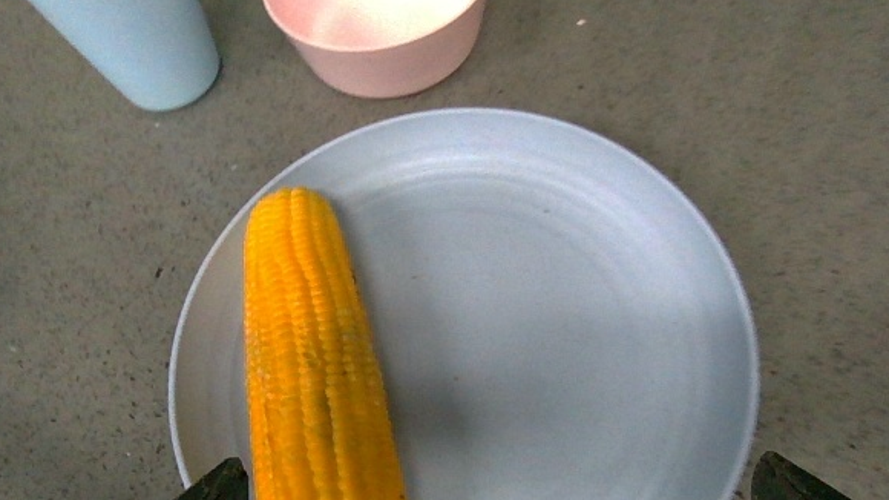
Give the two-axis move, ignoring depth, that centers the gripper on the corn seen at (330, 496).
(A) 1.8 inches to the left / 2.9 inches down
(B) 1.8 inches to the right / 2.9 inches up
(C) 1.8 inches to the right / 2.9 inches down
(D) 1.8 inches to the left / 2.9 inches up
(A) 1.8 inches to the left / 2.9 inches down
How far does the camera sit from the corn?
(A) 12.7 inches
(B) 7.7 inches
(B) 7.7 inches
